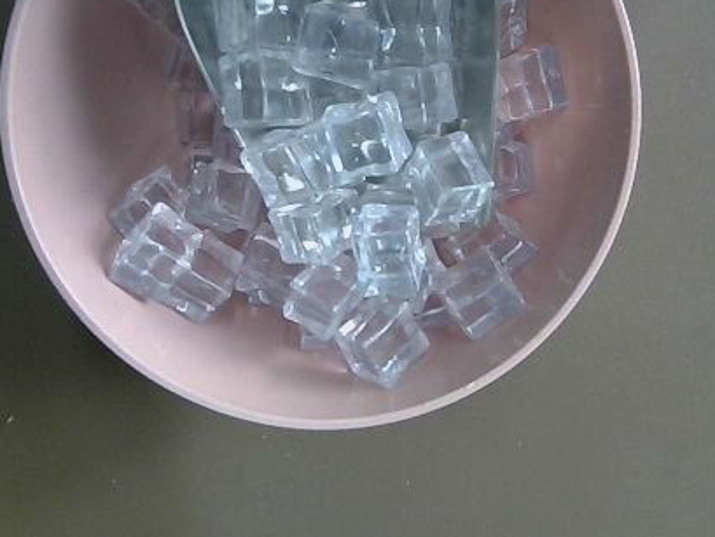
> How far away does the spot at column 226, row 460 sit from the point where this was shot (cm)? Just the number.
37.5
> Does the photo show an ice bowl? Write 1 for yes and 0 for no.
1
